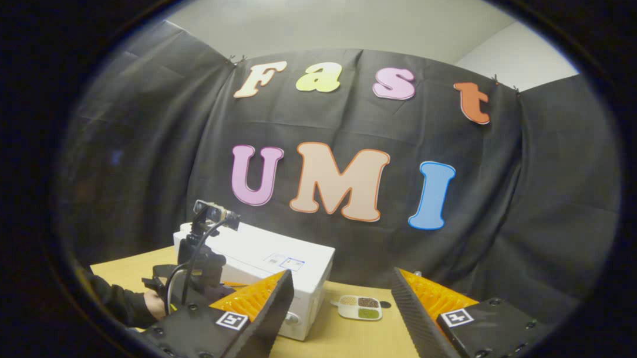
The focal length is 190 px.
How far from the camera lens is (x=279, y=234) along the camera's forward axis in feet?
2.54

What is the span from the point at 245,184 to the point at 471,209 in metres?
1.00

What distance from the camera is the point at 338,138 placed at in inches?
29.31

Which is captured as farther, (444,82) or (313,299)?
(444,82)

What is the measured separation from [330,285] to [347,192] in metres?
0.45

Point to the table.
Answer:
[352, 348]

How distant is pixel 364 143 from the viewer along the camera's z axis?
2.341 feet

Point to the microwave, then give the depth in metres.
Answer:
(293, 261), 0.427 metres

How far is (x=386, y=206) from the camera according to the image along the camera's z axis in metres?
0.67

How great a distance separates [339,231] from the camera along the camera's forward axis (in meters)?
0.71

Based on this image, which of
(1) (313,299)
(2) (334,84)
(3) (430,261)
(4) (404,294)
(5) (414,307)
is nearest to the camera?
(5) (414,307)

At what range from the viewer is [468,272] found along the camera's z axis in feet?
1.80

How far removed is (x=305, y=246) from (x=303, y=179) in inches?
12.79

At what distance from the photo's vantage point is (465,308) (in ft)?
0.16

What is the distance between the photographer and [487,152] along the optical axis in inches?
21.46

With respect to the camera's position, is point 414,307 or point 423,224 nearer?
point 414,307

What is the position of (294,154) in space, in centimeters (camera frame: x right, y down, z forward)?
(-10.3, -11.9, 78.5)

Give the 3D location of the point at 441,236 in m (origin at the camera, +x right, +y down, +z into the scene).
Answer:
(0.495, 0.259, 0.603)

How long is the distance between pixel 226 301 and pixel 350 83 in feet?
3.03
